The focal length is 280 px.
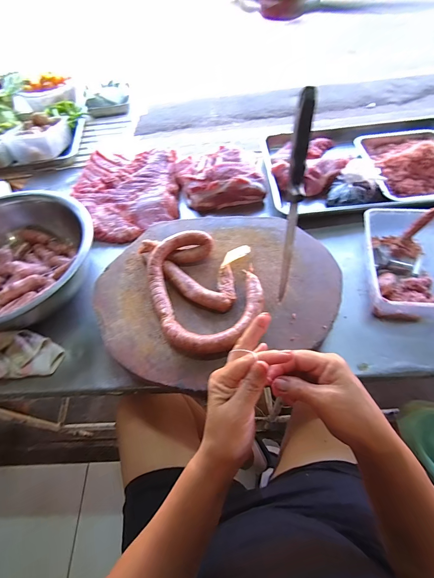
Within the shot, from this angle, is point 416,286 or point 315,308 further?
point 416,286

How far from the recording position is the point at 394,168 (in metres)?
0.777

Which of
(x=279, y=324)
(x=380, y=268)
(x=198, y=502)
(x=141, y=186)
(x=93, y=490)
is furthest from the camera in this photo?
(x=93, y=490)

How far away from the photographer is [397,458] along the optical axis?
0.276m

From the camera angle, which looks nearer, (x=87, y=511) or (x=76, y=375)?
(x=76, y=375)

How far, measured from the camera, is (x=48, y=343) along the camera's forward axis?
0.576 m

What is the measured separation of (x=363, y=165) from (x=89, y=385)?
2.763ft

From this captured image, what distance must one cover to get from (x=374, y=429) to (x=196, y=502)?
190mm

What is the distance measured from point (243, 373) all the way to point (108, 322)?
0.314 m

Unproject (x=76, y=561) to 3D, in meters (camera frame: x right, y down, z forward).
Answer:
(-0.444, 0.863, 0.893)

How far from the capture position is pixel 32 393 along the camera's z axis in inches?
21.84

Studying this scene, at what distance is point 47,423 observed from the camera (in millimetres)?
894

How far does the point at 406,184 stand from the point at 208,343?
0.705 m

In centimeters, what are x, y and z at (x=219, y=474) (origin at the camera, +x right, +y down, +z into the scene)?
(0.2, 18.3, 27.8)

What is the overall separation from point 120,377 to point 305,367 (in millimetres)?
383

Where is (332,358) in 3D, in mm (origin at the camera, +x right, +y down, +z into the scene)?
(126, 75, 306)

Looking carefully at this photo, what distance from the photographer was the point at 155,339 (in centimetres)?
48.8

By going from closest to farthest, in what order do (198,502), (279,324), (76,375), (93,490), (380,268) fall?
(198,502)
(279,324)
(76,375)
(380,268)
(93,490)

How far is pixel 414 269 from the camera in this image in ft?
2.028

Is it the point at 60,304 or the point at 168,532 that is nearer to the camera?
the point at 168,532

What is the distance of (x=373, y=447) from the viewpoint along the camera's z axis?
278 mm

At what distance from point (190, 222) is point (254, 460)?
0.669 metres

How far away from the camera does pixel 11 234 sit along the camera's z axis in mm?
670
